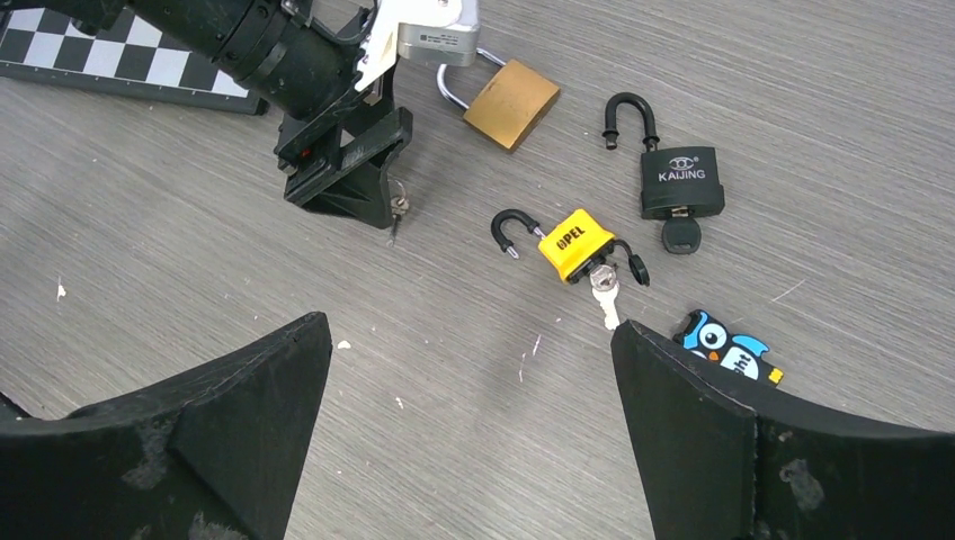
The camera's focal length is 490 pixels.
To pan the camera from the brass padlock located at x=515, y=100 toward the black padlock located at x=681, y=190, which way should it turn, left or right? right
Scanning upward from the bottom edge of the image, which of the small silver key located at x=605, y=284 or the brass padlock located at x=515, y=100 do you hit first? the small silver key
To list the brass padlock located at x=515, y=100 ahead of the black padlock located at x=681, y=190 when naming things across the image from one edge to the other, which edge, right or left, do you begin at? left
